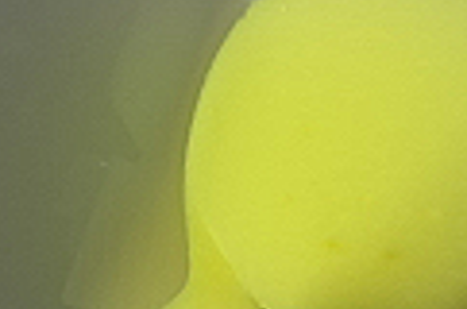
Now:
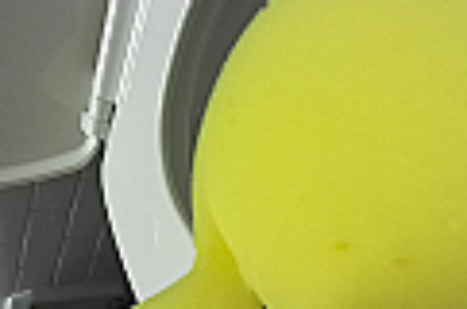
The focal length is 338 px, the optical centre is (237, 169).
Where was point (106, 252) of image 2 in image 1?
out of view
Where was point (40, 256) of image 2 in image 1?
out of view
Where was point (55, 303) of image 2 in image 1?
out of view
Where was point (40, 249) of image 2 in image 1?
out of view
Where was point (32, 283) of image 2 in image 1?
out of view
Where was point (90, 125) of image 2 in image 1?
out of view
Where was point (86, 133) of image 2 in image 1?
out of view
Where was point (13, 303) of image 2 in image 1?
out of view
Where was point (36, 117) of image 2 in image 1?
out of view
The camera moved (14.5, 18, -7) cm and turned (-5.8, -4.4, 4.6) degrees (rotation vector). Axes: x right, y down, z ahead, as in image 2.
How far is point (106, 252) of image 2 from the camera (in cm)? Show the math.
In image 1: out of view, so can't triangulate
Depth ≈ 90.5 cm
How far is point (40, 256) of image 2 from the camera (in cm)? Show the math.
In image 1: out of view, so can't triangulate
Depth ≈ 80.5 cm
